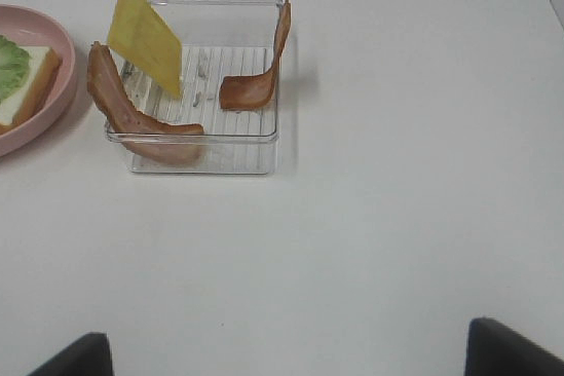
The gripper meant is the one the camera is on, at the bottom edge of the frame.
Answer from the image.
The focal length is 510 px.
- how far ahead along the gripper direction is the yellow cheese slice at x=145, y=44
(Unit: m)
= 0.382
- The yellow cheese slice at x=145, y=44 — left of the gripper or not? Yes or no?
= Yes
